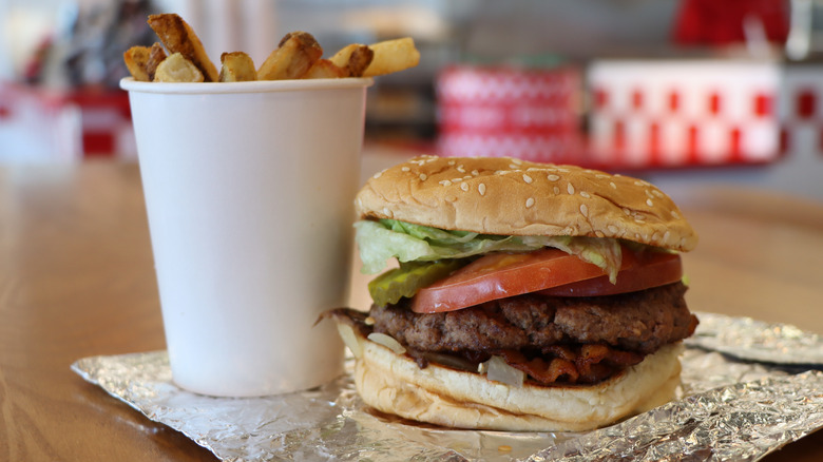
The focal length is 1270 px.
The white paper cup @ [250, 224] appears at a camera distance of 0.43 m.
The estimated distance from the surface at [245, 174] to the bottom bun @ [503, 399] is 0.12 m.
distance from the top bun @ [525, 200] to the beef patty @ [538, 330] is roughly 0.05 m
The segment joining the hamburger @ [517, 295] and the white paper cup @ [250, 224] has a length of 0.09 m.
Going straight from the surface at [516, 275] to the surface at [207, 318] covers 0.11 m.
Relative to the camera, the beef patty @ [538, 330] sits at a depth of 0.43 m.
